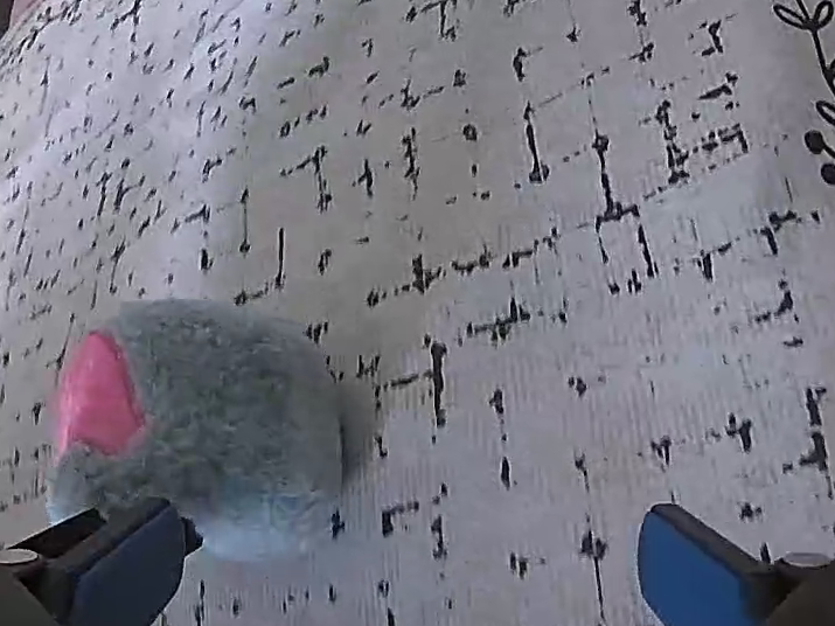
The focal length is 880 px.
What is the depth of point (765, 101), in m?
0.21
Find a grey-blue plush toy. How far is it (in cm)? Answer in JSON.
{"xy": [196, 405], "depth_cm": 21.3}
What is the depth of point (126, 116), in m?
0.46
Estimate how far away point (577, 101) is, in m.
0.25
